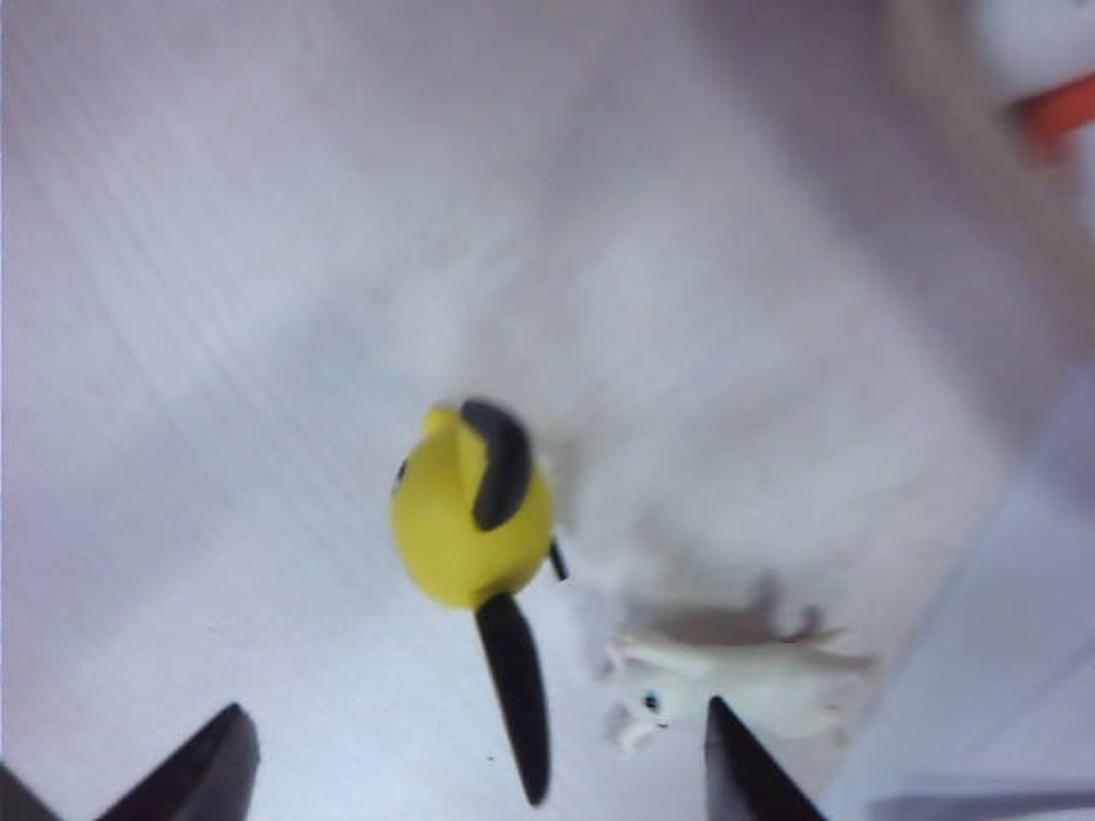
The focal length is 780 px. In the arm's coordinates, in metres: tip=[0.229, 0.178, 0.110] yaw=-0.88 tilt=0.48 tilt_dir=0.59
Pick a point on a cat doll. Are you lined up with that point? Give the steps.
Cat doll: at (753, 676)
Spot straight below the gripper: (496, 613)
Error right in the picture ≈ 0.059 m
Error up in the picture ≈ -0.032 m
Picture right, in the arm's axes = (cos(yaw), sin(yaw)) = (cos(-0.88), sin(-0.88)) = (0.637, -0.771)
Picture up, in the arm's axes = (-sin(yaw), cos(yaw)) = (0.771, 0.637)
Move = error right × picture right + error up × picture up = 0.059 × (0.637, -0.771) + (-0.032) × (0.771, 0.637) = (0.013, -0.066) m
Goal = tip + move = (0.229, 0.178) + (0.013, -0.066) = (0.242, 0.112) m
Length of the move = √(0.013² + (-0.066)²) = 0.067 m
Lined up (within 0.02 m)? 0.067 ≥ 0.02, so no
